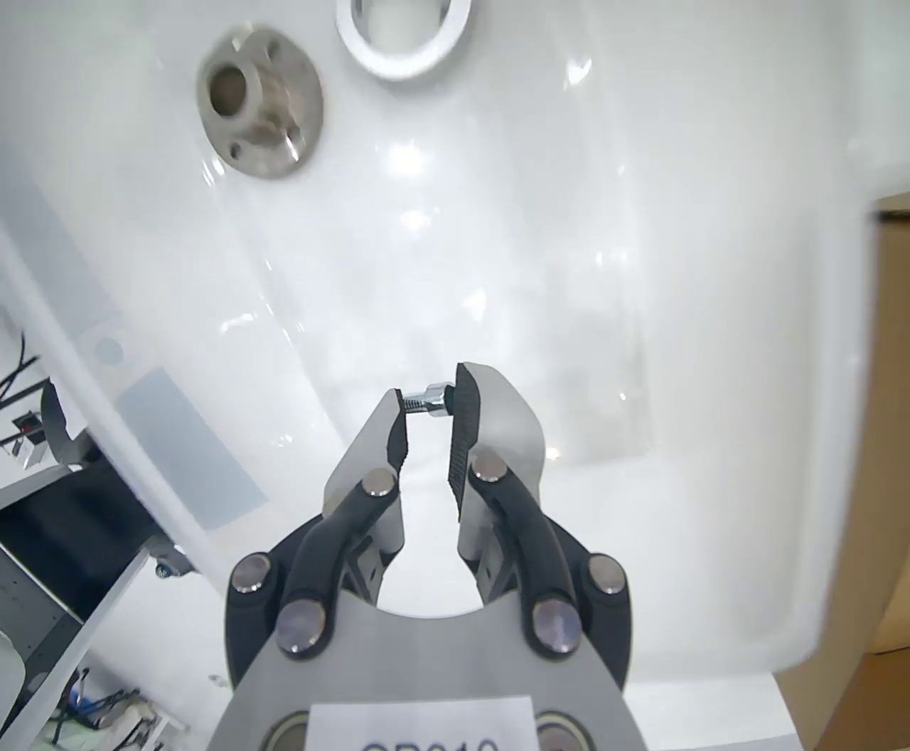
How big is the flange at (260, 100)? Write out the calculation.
Real span ≈ 6.6 cm
Opposite edges: (242, 27), (279, 178)
Span in the image = √((279 - 242)² + (178 - 27)²) = 155 px
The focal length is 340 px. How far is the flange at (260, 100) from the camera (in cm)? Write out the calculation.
Distance from the camera = focal length × real span / span in the image = 340 × 6.6 / 155 = 14.5 cm
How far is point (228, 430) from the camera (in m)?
0.242
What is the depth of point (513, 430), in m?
0.098
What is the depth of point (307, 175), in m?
0.160
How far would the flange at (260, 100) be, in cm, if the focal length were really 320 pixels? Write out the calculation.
Distance from the camera = focal length × real span / span in the image = 320 × 6.6 / 155 = 13.6 cm
